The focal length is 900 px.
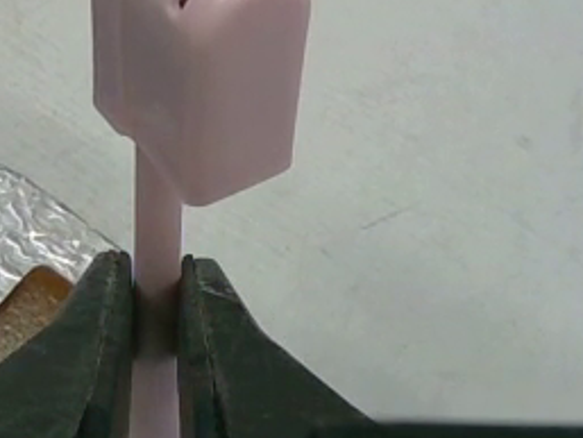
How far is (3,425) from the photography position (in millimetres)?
77

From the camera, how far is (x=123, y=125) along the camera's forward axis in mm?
98

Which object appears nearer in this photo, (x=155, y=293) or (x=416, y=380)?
(x=155, y=293)

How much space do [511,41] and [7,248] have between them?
0.634 ft

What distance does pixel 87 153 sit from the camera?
0.28 m

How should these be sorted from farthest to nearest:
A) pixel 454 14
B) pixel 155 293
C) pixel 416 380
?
pixel 454 14 > pixel 416 380 > pixel 155 293

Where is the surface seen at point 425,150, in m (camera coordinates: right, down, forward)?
(0.044, -0.023, 0.309)

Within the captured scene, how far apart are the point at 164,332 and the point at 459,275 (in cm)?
17.7

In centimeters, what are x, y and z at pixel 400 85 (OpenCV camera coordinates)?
(3.7, -4.7, 31.7)

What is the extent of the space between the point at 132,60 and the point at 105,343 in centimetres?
3.4

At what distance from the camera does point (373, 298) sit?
28.7 centimetres

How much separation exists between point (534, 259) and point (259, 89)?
0.23 meters

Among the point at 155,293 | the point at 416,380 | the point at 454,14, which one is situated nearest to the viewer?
the point at 155,293

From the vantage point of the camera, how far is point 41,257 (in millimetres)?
267

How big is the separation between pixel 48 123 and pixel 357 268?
0.362 feet

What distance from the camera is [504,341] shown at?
290 mm

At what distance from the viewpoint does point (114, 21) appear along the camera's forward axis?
0.09 m

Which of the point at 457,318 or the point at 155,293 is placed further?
the point at 457,318

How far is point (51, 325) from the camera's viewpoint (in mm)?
107

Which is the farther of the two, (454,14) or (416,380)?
(454,14)

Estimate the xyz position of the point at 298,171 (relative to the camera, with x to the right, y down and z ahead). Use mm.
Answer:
(2, -16, 298)

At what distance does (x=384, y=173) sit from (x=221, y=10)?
0.751ft

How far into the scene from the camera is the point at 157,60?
0.08 m
